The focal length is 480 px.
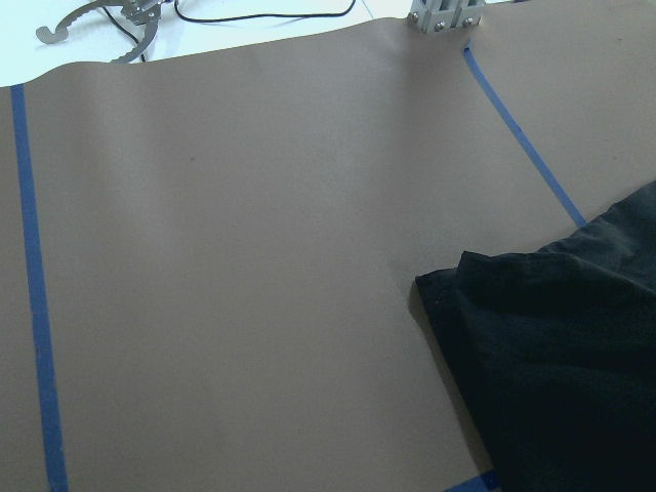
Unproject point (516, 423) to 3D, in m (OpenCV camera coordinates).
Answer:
(0.117, 0.109, 0.296)

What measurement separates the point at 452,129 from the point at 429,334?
0.192 meters

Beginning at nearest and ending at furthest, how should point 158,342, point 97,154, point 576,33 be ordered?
point 158,342 < point 97,154 < point 576,33

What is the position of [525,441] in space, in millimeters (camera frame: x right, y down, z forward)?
(121, 118, 292)

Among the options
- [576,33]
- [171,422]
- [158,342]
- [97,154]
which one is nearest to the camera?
[171,422]

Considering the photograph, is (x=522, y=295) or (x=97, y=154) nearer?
(x=522, y=295)

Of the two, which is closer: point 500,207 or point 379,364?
point 379,364

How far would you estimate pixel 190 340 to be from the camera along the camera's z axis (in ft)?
1.011

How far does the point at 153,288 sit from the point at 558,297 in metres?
0.280

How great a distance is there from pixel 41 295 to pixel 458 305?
280mm

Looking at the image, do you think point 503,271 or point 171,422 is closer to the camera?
point 171,422

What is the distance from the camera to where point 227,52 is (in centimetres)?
43.8

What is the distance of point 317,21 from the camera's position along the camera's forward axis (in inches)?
25.12

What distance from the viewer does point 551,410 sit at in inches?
11.77

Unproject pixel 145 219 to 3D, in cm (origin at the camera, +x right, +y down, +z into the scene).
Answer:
(-13.4, -2.1, 34.7)

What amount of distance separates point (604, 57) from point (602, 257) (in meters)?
0.252

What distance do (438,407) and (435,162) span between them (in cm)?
19.9

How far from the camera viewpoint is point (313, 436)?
11.33 inches

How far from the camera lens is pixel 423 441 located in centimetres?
29.3

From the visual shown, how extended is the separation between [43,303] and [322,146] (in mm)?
234

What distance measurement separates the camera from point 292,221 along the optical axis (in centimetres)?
35.8

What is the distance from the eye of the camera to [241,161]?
1.250ft

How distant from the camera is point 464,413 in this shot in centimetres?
30.3
